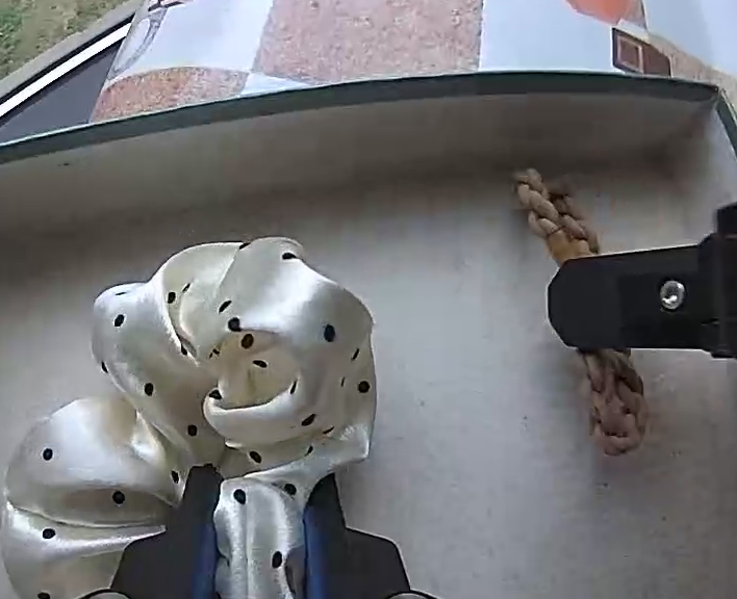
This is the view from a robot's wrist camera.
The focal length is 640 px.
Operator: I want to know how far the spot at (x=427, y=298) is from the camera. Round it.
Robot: approx. 15 cm
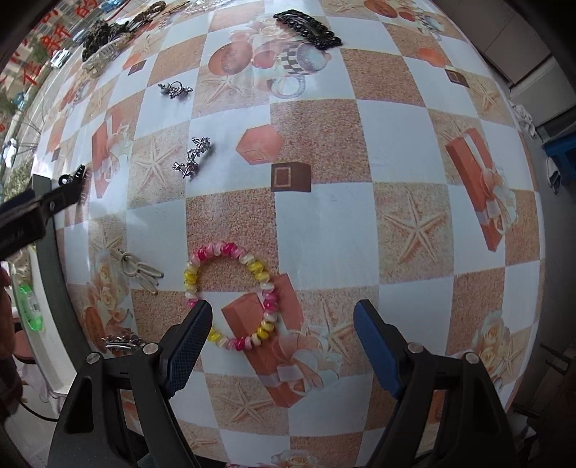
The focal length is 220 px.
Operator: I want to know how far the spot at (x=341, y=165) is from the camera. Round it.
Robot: approx. 13 cm
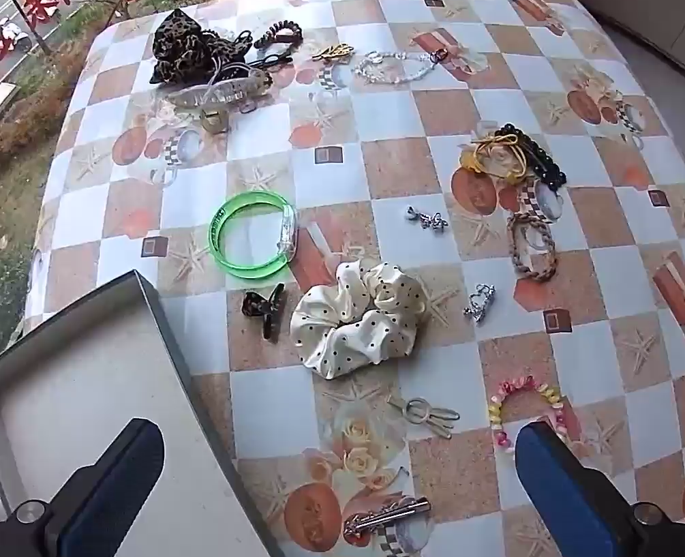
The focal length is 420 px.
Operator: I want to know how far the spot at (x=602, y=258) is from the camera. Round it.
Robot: approx. 33 cm
